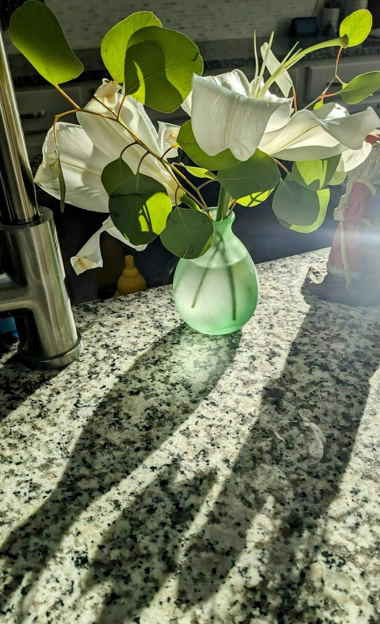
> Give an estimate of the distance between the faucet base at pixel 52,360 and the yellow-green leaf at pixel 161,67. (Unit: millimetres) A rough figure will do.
distance from the faucet base at pixel 52,360 to the yellow-green leaf at pixel 161,67 is roughly 291 mm
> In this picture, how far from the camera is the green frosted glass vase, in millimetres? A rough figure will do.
The distance from the camera to the green frosted glass vase is 656 mm.
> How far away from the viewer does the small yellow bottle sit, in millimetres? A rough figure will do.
From the viewpoint of this photo, the small yellow bottle is 1082 mm away.
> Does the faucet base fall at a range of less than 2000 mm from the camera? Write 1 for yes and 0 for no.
1
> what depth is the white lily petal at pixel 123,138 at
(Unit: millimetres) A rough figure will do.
The white lily petal at pixel 123,138 has a depth from the camera of 594 mm.
